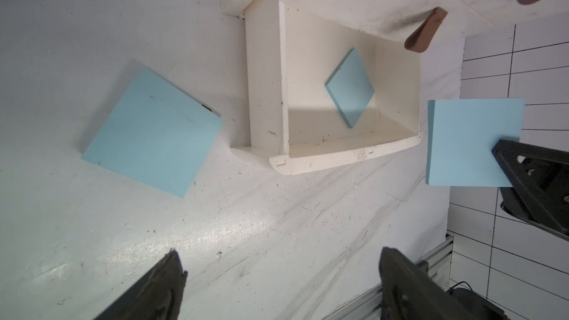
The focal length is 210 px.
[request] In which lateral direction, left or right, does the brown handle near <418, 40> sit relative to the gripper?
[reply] right
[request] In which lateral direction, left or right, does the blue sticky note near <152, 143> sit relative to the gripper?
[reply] left
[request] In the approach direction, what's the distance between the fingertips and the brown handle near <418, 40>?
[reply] Around 136 millimeters to go.
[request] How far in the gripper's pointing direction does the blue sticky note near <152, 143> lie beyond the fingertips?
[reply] It's 93 millimeters.
